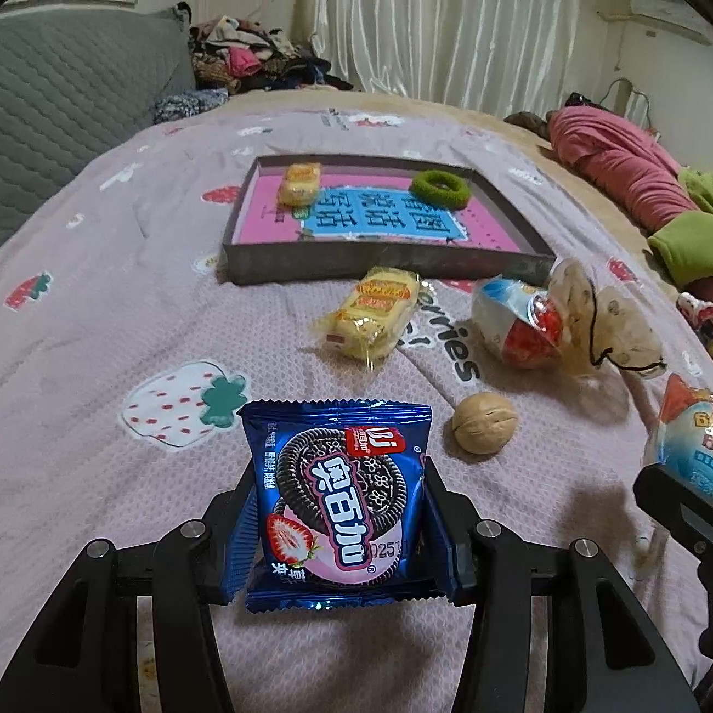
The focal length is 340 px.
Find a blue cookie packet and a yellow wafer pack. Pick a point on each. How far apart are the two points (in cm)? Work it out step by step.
Blue cookie packet: at (339, 493), depth ≈ 9.8 cm
Yellow wafer pack: at (374, 318), depth ≈ 19.8 cm
Offset across the image ≈ 7.2 cm
Depth offset = 19.8 - 9.8 = 10.0 cm
Straight-line distance = sqrt(offset across the image^2 + depth offset^2) = sqrt(7.2^2 + 10.0^2) = 12.3 cm
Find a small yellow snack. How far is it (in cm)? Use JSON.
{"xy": [299, 184], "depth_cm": 31.8}
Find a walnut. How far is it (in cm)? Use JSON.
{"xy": [484, 430], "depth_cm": 15.6}
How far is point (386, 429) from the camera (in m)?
0.111
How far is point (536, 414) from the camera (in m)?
0.183
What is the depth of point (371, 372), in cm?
20.3
